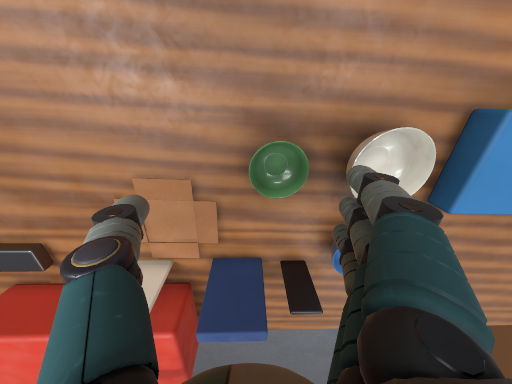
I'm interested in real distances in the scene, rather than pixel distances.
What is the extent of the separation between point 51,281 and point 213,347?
2.397m

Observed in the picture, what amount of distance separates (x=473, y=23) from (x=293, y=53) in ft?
0.931

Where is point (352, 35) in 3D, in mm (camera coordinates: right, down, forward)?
(152, -247, 288)

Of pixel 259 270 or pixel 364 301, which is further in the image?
pixel 259 270

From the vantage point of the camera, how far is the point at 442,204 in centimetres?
38.9

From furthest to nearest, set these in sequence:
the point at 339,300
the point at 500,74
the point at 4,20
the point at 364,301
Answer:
the point at 339,300
the point at 500,74
the point at 4,20
the point at 364,301

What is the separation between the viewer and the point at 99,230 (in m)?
0.133

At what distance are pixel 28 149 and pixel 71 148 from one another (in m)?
0.080

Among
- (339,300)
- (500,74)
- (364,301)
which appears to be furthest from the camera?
(339,300)

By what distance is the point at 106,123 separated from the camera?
0.332m

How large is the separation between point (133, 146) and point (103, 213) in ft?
0.813

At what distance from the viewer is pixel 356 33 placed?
287 mm

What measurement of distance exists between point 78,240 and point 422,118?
2.620 feet

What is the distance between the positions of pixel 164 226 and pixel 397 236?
452mm

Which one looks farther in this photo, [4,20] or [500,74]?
[500,74]

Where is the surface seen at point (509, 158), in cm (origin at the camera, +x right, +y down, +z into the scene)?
(45.1, -6.0, 32.5)

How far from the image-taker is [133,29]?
0.276 meters

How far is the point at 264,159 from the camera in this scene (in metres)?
0.363

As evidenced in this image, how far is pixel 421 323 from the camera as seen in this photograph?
47 mm

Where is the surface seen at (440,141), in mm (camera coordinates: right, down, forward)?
(372, -102, 368)

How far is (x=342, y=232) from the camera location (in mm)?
207

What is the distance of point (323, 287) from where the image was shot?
554 mm

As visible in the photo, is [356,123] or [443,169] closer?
[356,123]
